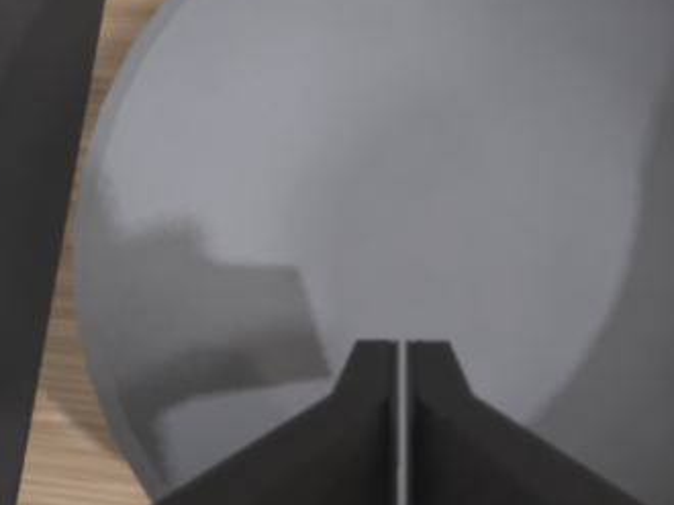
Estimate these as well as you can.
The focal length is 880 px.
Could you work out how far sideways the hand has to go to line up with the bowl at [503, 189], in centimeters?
1.8 cm right
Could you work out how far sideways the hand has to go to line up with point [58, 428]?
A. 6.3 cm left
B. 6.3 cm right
A
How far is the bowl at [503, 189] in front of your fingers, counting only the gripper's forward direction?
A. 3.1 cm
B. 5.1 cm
A
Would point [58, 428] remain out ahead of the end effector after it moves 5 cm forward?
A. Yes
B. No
B
